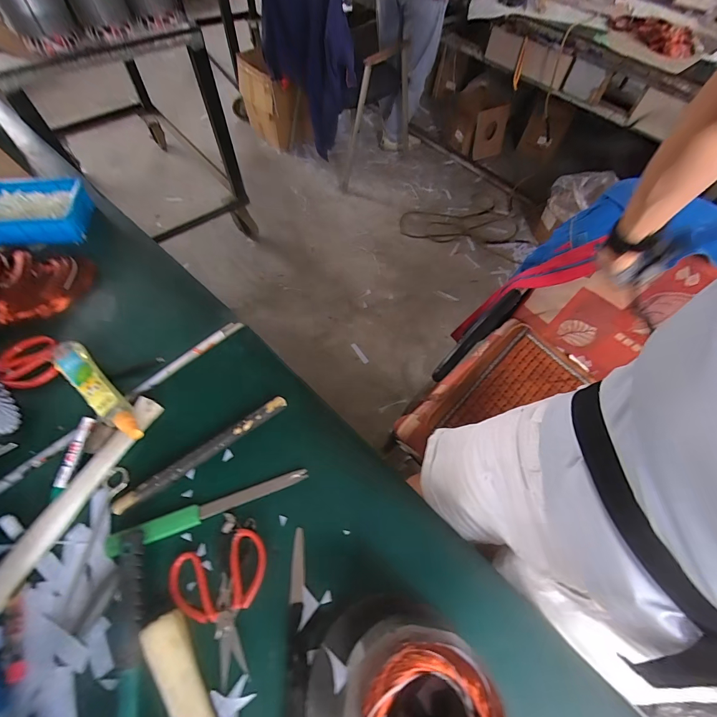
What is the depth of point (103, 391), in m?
0.527
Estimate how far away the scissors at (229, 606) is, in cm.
43.1
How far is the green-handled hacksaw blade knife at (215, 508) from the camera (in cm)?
48.4
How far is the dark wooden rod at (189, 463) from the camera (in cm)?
52.2
